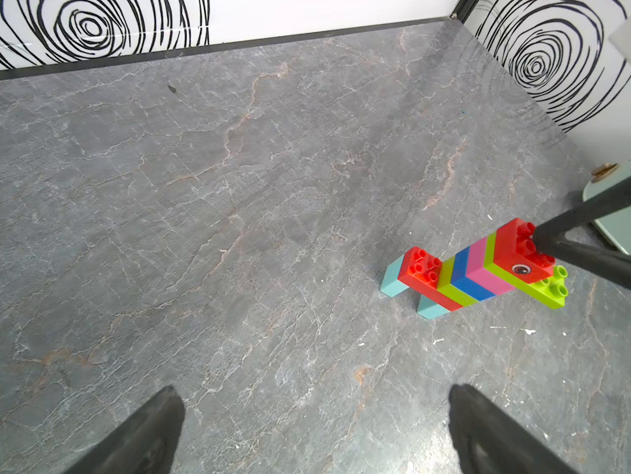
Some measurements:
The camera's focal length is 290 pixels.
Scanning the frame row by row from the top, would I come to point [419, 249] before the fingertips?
Yes

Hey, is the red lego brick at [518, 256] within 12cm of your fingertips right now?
No

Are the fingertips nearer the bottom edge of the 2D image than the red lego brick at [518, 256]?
Yes

